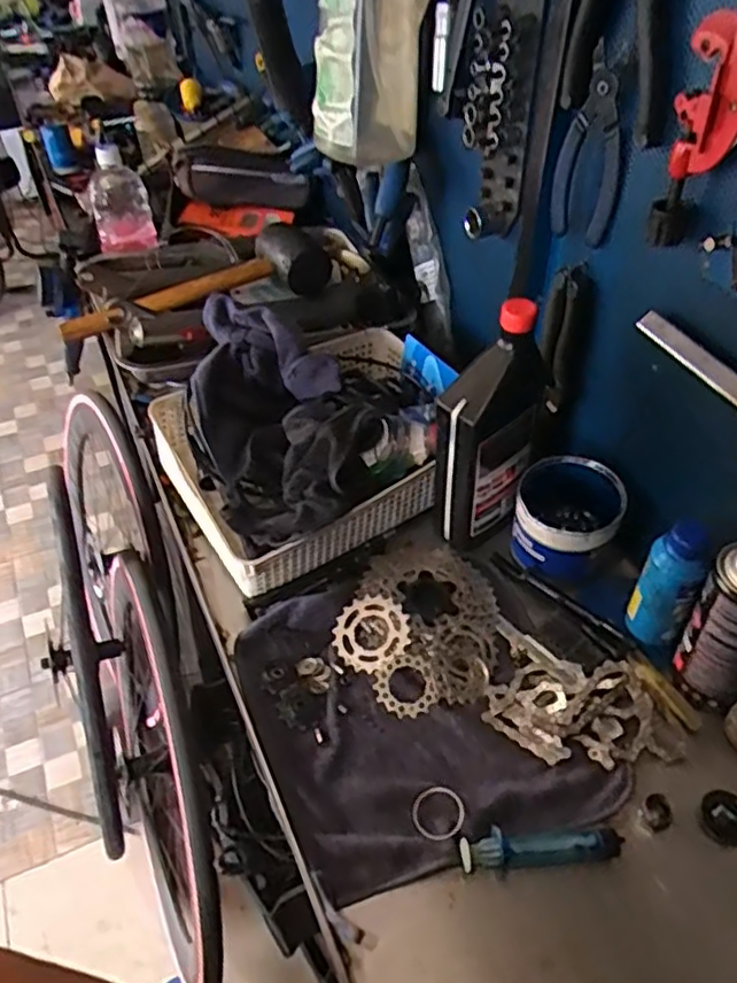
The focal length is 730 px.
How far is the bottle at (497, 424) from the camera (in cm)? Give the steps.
Edge pixels: (503, 303), (472, 546)
Actual size across the line of sight ≈ 23.7 cm
Size in the image = √((503 − 472)² + (546 − 303)²) = 245 px
Depth = focal length × actual size ÷ size in the image = 730 × 23.7 ÷ 245 = 70.6 cm
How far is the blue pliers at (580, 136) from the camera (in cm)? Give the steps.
Edge pixels: (602, 43), (577, 228)
Actual size across the line of sight ≈ 16.2 cm
Size in the image = √((602 − 577)² + (228 − 43)²) = 187 px
Depth = focal length × actual size ÷ size in the image = 730 × 16.2 ÷ 187 = 63.2 cm
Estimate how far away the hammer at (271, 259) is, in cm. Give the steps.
Edge pixels: (59, 325), (332, 271)
Actual size across the line of sight ≈ 34.5 cm
Size in the image = √((332 − 59)² + (325 − 271)²) = 278 px
Depth = focal length × actual size ÷ size in the image = 730 × 34.5 ÷ 278 = 90.6 cm
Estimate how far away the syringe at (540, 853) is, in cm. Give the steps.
Edge pixels: (459, 852), (622, 839)
Actual size across the line of sight ≈ 12.4 cm
Size in the image = √((622 − 459)² + (852 − 839)²) = 164 px
Depth = focal length × actual size ÷ size in the image = 730 × 12.4 ÷ 164 = 55.2 cm
